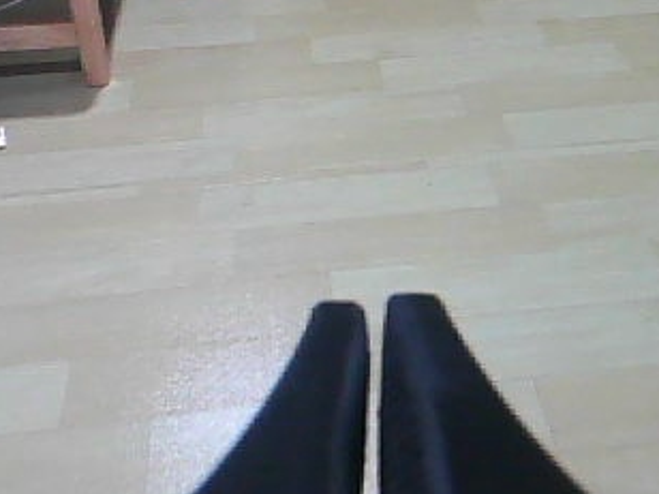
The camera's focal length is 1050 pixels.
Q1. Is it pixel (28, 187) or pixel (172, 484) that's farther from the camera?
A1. pixel (28, 187)

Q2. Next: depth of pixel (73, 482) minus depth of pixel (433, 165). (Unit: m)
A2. roughly -0.48 m

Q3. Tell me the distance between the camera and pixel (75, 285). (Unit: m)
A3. roughly 1.57 m

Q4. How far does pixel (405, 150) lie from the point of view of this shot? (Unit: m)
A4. roughly 1.81 m

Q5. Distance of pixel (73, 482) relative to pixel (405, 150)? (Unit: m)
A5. roughly 0.80 m

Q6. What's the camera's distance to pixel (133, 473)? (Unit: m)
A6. roughly 1.29 m

